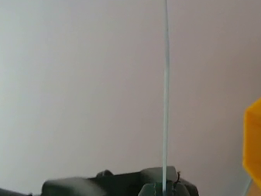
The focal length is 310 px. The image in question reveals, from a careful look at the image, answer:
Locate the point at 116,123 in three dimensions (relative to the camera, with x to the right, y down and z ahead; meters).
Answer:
(-0.030, 0.057, 0.691)

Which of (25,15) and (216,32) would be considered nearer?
(25,15)

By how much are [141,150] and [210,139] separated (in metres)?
0.169

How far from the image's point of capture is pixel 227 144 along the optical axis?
2.388 feet

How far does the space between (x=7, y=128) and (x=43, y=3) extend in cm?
27.0

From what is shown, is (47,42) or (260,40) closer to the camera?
(47,42)

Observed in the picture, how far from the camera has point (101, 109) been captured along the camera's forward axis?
0.684 m

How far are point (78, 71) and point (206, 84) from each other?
0.296 metres

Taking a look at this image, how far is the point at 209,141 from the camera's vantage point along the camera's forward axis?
722mm

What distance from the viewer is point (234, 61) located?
27.97 inches

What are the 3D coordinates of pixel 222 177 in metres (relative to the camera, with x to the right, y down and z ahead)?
(0.227, 0.197, 0.735)

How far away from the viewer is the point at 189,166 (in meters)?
0.722

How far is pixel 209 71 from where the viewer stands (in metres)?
0.706

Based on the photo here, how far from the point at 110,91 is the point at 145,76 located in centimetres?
8.4

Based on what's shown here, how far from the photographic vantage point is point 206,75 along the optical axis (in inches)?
27.79

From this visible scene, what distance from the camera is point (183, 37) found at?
0.691 metres

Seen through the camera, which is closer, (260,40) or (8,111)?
(8,111)

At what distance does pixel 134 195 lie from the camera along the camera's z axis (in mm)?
175

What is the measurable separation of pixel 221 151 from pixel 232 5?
1.158 ft

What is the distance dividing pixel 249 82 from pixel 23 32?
0.523 m

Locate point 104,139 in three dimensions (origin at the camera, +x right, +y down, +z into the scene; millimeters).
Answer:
(-57, 93, 691)
